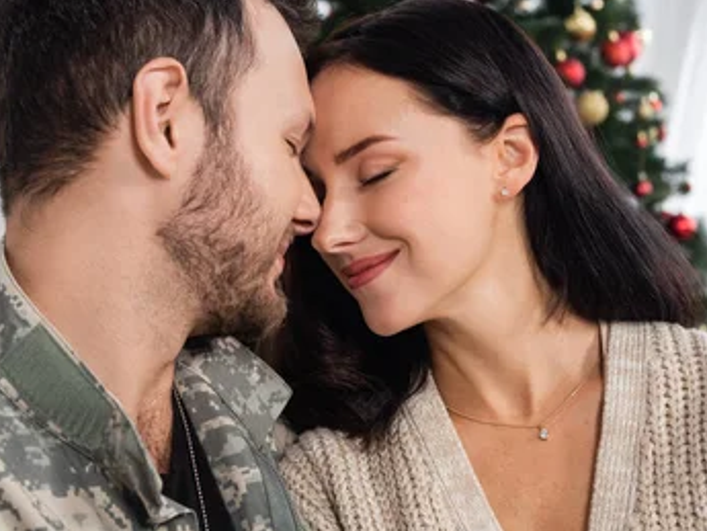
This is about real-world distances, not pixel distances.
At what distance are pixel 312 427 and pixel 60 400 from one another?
21.8 inches

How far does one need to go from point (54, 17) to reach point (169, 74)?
0.13 metres

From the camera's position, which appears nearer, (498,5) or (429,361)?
(429,361)

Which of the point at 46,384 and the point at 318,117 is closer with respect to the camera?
the point at 46,384

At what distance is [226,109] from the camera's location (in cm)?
154

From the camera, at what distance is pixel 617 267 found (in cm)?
192

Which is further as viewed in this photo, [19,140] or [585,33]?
[585,33]

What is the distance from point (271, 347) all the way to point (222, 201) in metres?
0.51

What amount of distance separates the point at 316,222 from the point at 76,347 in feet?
1.24

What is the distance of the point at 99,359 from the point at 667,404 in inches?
27.3

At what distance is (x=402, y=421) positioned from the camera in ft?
6.27

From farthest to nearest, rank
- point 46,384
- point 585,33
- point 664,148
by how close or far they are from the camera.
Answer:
point 664,148
point 585,33
point 46,384

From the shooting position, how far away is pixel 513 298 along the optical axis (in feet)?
6.25

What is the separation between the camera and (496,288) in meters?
1.89

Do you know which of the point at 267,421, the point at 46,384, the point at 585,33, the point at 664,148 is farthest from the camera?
the point at 664,148

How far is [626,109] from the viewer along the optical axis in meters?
3.45

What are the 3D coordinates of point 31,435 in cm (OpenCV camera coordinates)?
(-29, 16, 140)

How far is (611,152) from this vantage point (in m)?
3.40

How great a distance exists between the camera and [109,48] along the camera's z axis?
1508 mm

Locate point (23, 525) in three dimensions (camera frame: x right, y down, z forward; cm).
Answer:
(-29, 23, 134)

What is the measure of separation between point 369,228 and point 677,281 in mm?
425

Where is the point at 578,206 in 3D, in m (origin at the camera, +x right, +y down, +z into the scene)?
(0.28, -0.07, 1.91)

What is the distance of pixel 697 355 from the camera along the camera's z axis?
185 centimetres
